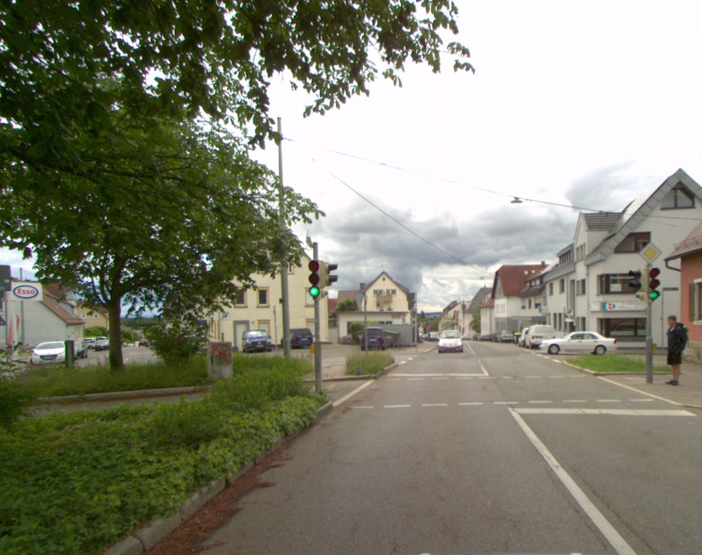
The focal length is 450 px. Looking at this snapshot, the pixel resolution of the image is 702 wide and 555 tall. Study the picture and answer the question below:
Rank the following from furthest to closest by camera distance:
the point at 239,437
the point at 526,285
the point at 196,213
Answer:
the point at 526,285, the point at 196,213, the point at 239,437

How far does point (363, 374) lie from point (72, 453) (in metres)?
8.47

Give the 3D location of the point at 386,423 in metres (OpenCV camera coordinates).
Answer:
(0.63, 2.48, 7.36)

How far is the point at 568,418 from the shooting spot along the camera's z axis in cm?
710

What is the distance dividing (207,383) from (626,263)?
27.3 metres

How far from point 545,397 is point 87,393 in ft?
34.9

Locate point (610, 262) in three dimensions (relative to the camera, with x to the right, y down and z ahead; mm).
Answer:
(17612, -1094, 27975)

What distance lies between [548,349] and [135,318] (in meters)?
21.3

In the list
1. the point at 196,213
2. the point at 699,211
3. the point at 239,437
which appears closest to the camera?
the point at 239,437

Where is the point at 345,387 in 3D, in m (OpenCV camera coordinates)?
(-0.06, 2.96, 11.86)

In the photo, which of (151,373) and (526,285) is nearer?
(151,373)

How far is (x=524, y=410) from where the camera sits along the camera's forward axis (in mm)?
7892

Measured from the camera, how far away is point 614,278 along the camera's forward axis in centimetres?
2815

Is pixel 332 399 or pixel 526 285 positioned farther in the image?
pixel 526 285

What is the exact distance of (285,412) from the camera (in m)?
6.61

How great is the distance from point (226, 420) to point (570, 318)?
119 ft

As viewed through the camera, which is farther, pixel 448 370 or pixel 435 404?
pixel 448 370

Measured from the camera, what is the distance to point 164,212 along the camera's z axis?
6016mm

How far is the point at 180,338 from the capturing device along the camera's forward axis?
14.6 metres

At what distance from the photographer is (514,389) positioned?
1078 centimetres

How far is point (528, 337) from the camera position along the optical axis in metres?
35.1

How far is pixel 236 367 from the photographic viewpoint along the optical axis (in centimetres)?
1281

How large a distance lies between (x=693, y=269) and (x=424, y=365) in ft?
38.5
